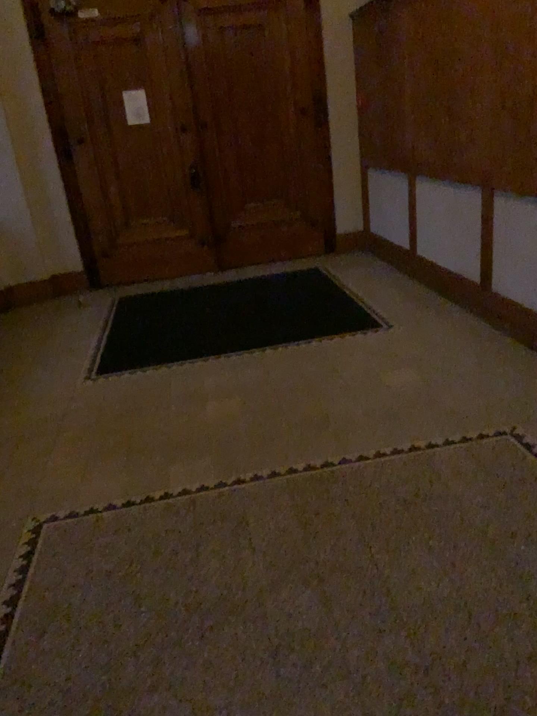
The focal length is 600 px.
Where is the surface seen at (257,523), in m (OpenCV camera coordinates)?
(-0.04, 0.66, 2.30)

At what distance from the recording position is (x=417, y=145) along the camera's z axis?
466 centimetres

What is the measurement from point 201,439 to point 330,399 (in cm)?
72

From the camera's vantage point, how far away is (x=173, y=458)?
9.28 ft

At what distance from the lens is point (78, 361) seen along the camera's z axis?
13.9 feet

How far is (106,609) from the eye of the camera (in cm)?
196

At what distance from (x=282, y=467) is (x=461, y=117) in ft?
8.72

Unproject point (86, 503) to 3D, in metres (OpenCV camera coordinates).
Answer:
(-0.77, 0.66, 2.57)

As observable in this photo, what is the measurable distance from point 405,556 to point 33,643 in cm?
123

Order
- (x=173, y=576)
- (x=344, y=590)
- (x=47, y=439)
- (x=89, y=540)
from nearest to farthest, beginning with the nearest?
(x=344, y=590), (x=173, y=576), (x=89, y=540), (x=47, y=439)

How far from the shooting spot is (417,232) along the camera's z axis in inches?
194

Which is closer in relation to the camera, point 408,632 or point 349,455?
point 408,632

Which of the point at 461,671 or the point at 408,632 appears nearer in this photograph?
the point at 461,671

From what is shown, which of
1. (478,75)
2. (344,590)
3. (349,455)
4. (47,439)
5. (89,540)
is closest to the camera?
(344,590)

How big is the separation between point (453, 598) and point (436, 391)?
4.68 feet

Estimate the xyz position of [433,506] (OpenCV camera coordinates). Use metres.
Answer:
(0.63, 0.59, 2.26)

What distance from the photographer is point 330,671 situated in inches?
65.1

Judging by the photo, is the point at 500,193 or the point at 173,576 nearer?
the point at 173,576

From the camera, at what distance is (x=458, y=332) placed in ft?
12.7

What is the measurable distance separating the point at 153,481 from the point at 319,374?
1243 mm

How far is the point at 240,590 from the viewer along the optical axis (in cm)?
198

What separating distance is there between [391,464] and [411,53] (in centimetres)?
340

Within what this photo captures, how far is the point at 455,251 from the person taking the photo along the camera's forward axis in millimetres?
4324
